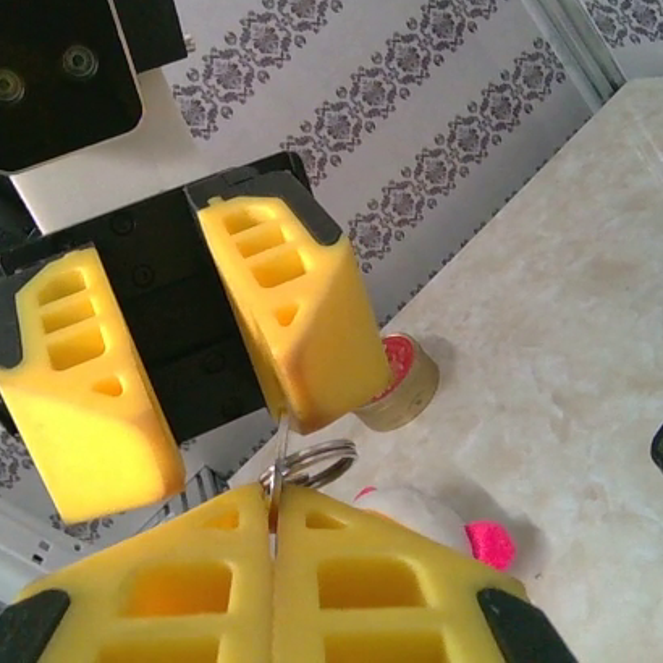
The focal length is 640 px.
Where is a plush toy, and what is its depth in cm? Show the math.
Pixel: (485, 540)
Endpoints: (366, 488), (514, 553)
Size in pixels = √((514 − 366)² + (553 − 488)²) = 162 px
Physical size ≈ 11.0 cm
Depth = focal length × physical size ÷ size in pixels = 640 × 11.0 ÷ 162 = 43.5 cm
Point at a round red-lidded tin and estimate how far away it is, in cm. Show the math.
Pixel: (411, 388)
Endpoints: (385, 430), (418, 343)
Size in pixels = √((418 − 385)² + (430 − 343)²) = 93 px
Physical size ≈ 9.3 cm
Depth = focal length × physical size ÷ size in pixels = 640 × 9.3 ÷ 93 = 64.0 cm
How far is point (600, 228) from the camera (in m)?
0.62
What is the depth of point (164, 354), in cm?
18.0
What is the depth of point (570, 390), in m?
0.51
